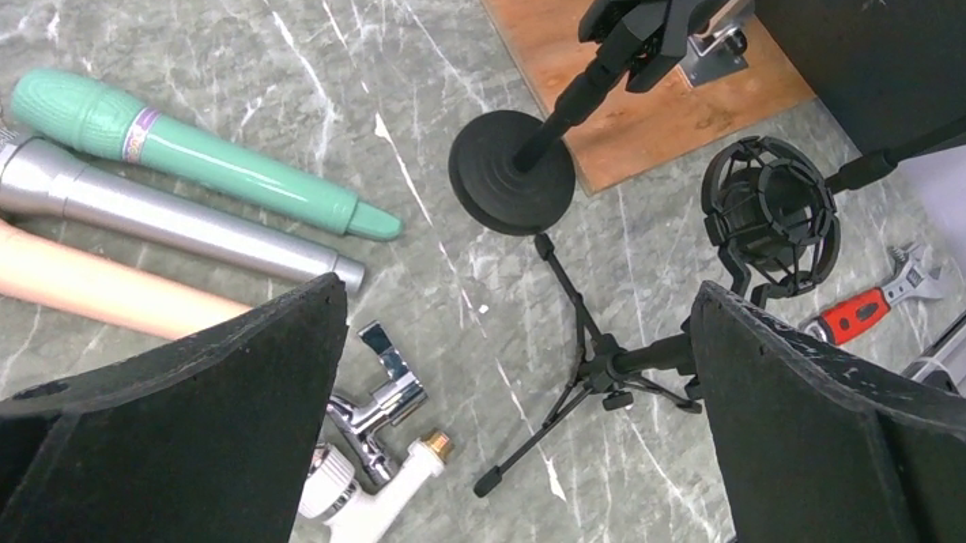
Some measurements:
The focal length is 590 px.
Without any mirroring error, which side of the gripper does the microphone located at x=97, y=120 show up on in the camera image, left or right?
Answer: left
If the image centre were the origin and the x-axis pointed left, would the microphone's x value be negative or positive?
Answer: positive
